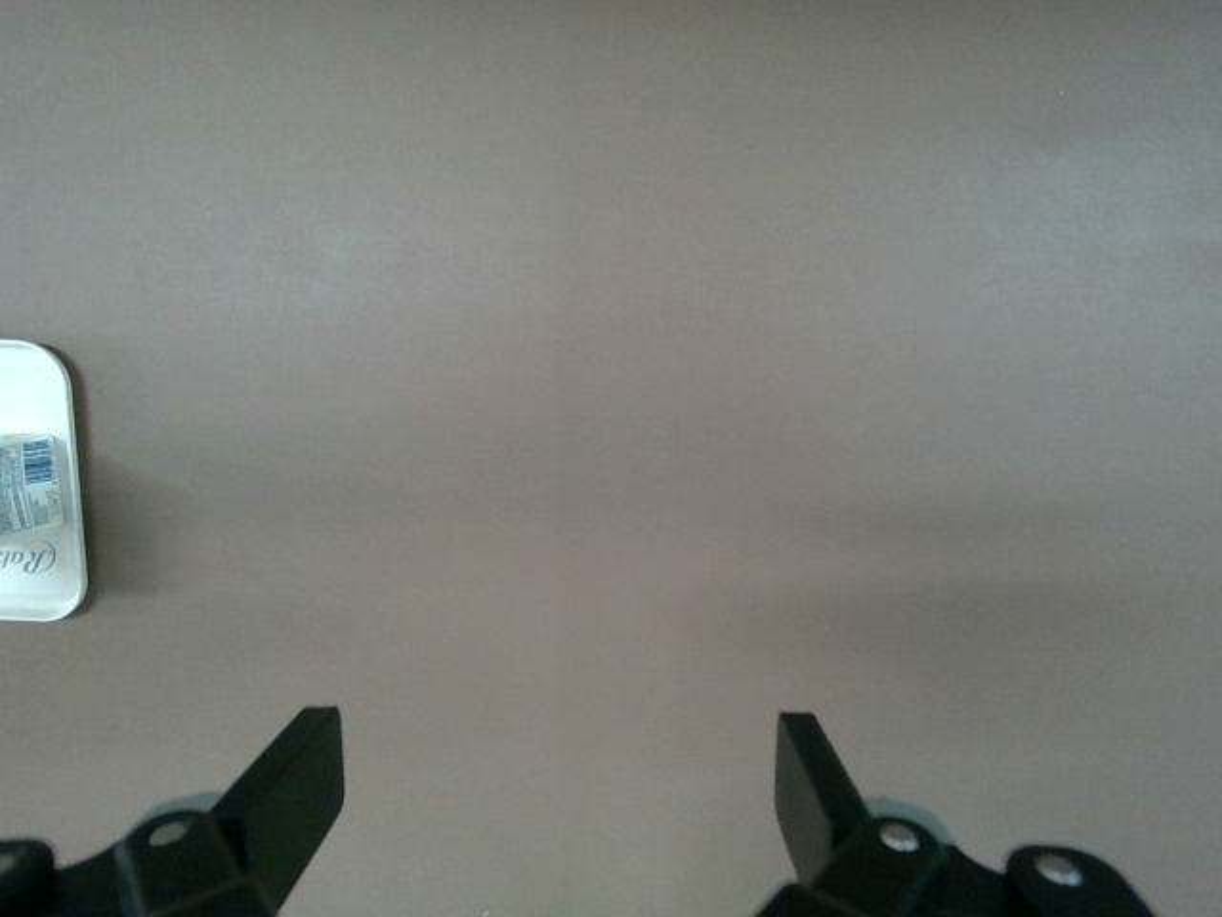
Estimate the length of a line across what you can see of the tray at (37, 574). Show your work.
Real span ≈ 21.8 cm
Edge pixels: (43, 348), (43, 621)
Span in pixels = 621 - 348 = 273 px
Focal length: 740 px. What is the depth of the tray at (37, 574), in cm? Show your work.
Distance from the camera = focal length × real span / span in pixels = 740 × 21.8 / 273 = 59.1 cm
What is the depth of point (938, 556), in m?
0.571
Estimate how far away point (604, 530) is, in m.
0.574
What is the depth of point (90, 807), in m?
0.623
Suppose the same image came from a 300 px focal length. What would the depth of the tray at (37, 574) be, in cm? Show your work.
Distance from the camera = focal length × real span / span in pixels = 300 × 21.8 / 273 = 24.0 cm
